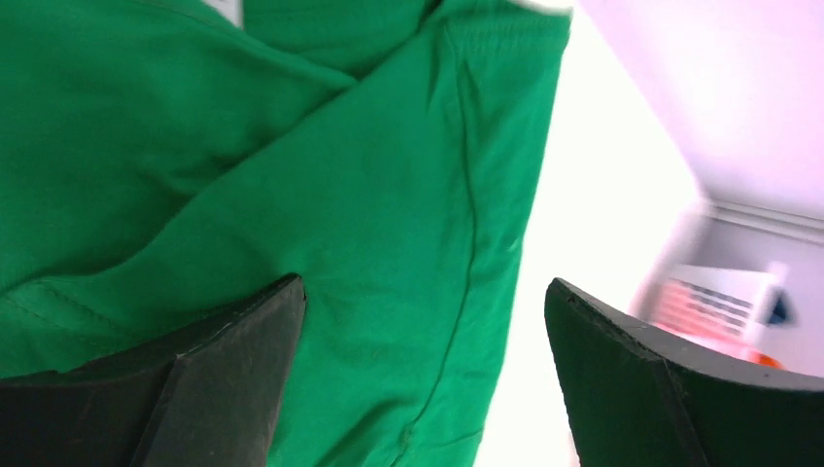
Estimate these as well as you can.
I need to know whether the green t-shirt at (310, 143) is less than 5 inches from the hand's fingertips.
Yep

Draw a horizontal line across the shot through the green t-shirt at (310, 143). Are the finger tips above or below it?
Below

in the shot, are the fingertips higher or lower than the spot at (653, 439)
Higher

